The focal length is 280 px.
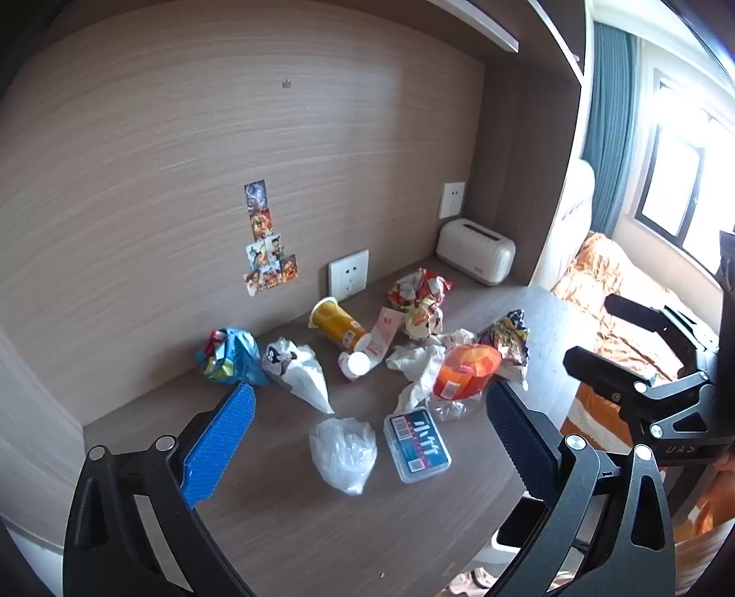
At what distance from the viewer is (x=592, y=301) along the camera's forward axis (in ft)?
3.422

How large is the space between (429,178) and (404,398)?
0.417m

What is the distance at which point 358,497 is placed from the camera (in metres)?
0.257

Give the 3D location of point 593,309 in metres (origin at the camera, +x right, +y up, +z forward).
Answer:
(1.032, -0.012, 0.993)

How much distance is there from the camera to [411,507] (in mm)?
249

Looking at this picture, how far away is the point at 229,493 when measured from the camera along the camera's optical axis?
240 millimetres

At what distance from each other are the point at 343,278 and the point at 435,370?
0.225 m

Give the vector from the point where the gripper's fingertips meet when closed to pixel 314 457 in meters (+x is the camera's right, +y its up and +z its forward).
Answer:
(-0.055, -0.121, 0.130)

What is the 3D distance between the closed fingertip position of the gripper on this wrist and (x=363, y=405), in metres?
0.243

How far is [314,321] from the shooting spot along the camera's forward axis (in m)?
0.429

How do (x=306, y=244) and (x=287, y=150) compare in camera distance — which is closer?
(x=287, y=150)

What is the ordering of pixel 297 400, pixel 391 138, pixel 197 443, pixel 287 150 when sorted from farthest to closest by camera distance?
1. pixel 391 138
2. pixel 297 400
3. pixel 287 150
4. pixel 197 443

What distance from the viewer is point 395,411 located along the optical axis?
1.131 ft

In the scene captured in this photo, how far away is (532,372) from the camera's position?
1.332ft

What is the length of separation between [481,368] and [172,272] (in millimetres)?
379

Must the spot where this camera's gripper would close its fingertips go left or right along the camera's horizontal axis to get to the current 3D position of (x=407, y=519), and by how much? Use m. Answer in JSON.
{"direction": "right", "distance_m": 0.042}

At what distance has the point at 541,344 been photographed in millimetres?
458

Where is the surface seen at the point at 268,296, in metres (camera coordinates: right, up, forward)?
(-0.151, 0.016, 0.411)

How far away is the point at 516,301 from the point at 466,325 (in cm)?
16.8

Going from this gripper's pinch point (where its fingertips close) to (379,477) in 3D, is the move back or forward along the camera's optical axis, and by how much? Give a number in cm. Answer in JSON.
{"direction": "forward", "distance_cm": 14.7}

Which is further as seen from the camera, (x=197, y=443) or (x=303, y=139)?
(x=303, y=139)

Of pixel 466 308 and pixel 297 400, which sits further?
pixel 466 308

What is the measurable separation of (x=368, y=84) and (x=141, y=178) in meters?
0.322

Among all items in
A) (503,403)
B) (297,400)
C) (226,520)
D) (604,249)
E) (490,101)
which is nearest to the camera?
(503,403)

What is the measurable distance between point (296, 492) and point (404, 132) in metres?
0.541

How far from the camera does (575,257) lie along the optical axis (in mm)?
1371

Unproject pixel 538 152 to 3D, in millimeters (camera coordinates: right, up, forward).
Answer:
(360, 328, 451)
